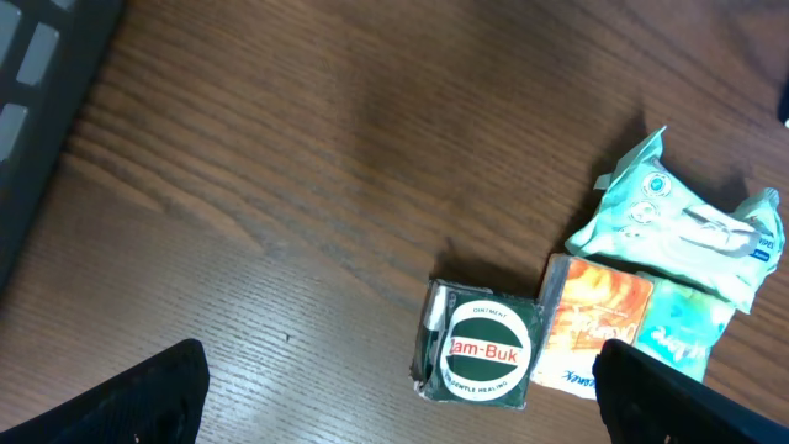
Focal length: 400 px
[request] Is the green Zam-Buk box's width under 9.8 cm?
[reply] yep
